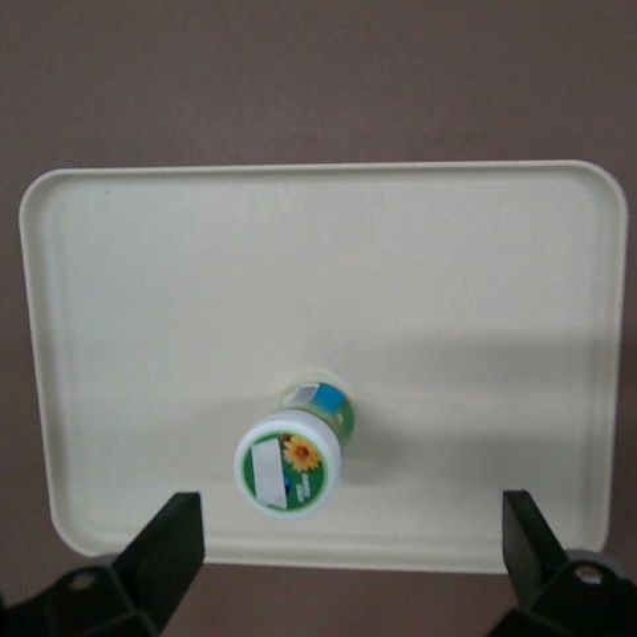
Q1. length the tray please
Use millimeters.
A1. 394

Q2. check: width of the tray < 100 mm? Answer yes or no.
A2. No.

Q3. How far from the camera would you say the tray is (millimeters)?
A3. 329

